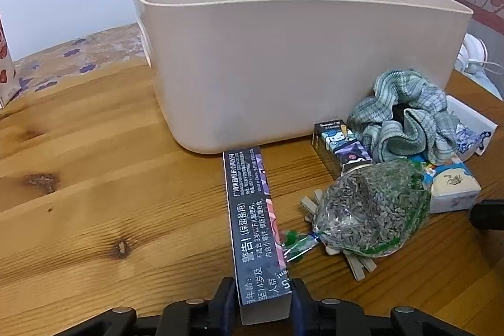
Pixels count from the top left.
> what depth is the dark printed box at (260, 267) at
14.6 centimeters
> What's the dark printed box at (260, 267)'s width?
2.2 centimeters
